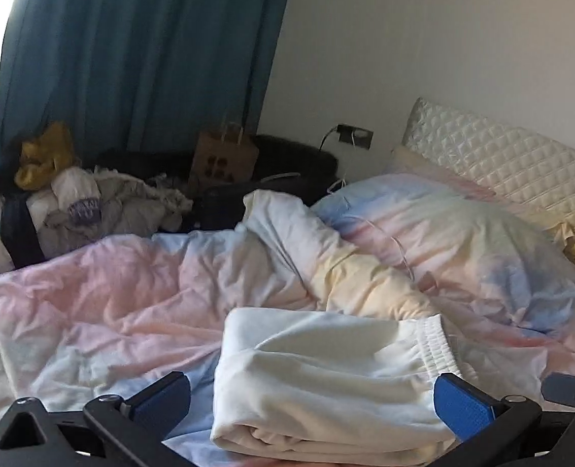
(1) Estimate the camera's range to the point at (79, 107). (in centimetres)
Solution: Around 148.5 centimetres.
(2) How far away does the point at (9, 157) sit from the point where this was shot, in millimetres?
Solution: Around 1137 millimetres.
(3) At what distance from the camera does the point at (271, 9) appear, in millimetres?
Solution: Around 1990 millimetres.
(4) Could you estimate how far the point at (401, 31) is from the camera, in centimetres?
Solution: Around 158.2 centimetres.
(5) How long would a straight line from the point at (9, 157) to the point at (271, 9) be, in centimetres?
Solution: Around 161.9 centimetres.
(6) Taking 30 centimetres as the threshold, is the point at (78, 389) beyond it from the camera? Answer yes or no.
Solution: Yes.
